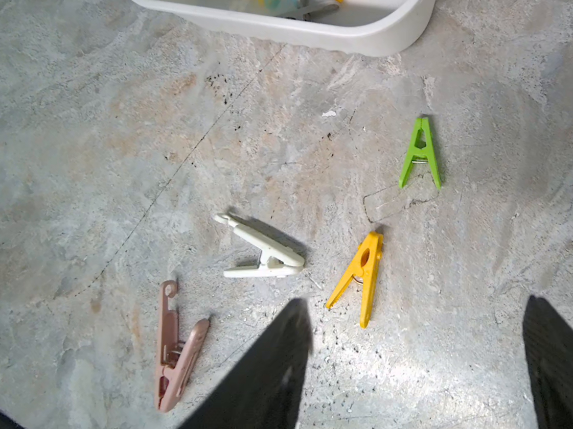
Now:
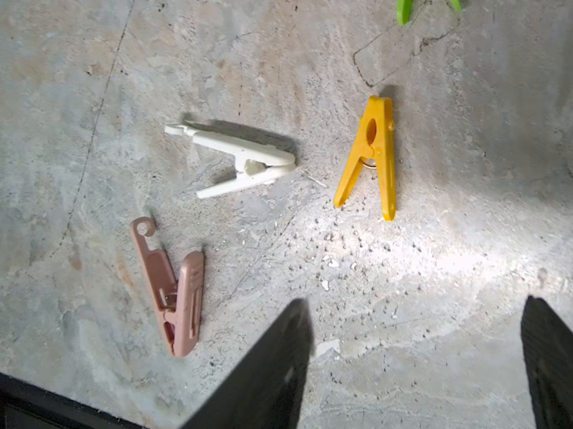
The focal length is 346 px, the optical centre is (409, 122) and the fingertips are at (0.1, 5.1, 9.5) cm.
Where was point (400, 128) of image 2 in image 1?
[385, 258]
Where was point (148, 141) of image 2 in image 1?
[194, 220]
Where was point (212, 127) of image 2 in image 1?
[248, 222]
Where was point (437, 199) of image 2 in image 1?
[400, 318]
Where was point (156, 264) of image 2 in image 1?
[169, 322]
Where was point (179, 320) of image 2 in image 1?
[174, 377]
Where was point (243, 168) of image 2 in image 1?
[266, 261]
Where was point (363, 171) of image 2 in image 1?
[352, 284]
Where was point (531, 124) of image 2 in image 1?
[474, 277]
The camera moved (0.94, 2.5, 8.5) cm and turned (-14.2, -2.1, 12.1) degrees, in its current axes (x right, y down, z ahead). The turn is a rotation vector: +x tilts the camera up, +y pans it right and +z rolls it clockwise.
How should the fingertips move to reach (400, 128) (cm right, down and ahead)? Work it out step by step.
In image 1: (385, 258)
Lens distortion: small, but non-square pixels can throw off triangulation
Depth by eye ≈ 17.4 cm
Right of the camera = (x − centre x) × depth ÷ focal length = (400 − 409) × 17.4 ÷ 346 = -0.5 cm
Down from the camera = (y − centre y) × depth ÷ focal length = (128 − 122) × 17.4 ÷ 346 = 0.3 cm
From the fingertips = (right, down, depth) − fingertips = (-0.5, 0.3, 17.4) − (0.1, 5.1, 9.5) = (-0.6, -4.8, 7.9) cm
Between the fingers? no
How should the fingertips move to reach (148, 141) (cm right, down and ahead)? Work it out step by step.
In image 1: (194, 220)
Lens distortion: small
With the camera's turn undone = (194, 220) rotated by (14.2, 2.1, -12.1) degrees = (236, 169)
Parallax in x = 236 − 148 = 88 px
Pixels from centre = 236 − 409 = -173 px
Depth = (focal length × move right − pixels from centre × move ahead) ÷ parallax = (346 × 0.94 − (-173) × 8.5) ÷ 88 = (325.24 − (-1470.5)) ÷ 88 = 1795.74 ÷ 88 = 20.4 cm
Right of the camera = (x − centre x) × depth ÷ focal length = (148 − 409) × 20.4 ÷ 346 = -15.4 cm
Down from the camera = (y − centre y) × depth ÷ focal length = (141 − 122) × 20.4 ÷ 346 = 1.1 cm
From the fingertips = (right, down, depth) − fingertips = (-15.4, 1.1, 20.4) − (0.1, 5.1, 9.5) = (-15.5, -4.0, 10.9) cm
Between the fingers? no
